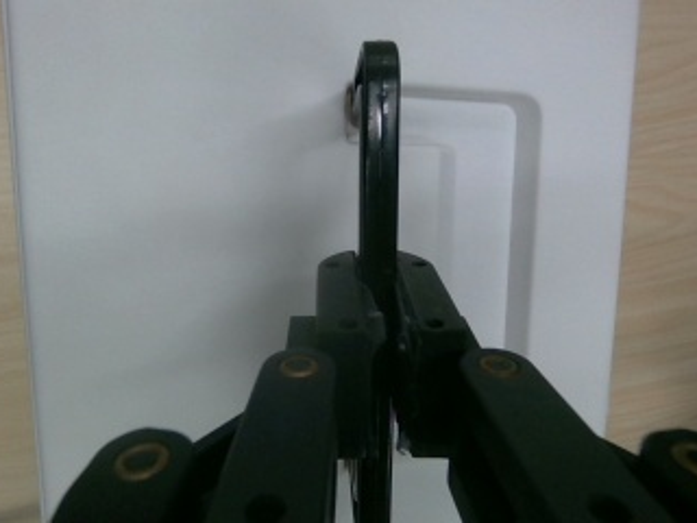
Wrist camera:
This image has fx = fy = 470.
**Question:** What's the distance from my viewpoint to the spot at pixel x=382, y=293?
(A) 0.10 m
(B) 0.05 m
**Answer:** A

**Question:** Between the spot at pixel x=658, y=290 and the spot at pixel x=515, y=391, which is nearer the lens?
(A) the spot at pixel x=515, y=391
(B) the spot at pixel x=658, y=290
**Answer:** A

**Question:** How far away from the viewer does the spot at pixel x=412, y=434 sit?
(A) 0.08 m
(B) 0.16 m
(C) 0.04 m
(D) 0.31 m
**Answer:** A

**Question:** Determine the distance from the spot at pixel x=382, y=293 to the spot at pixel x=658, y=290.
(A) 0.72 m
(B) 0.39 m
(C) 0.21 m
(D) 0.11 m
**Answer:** B

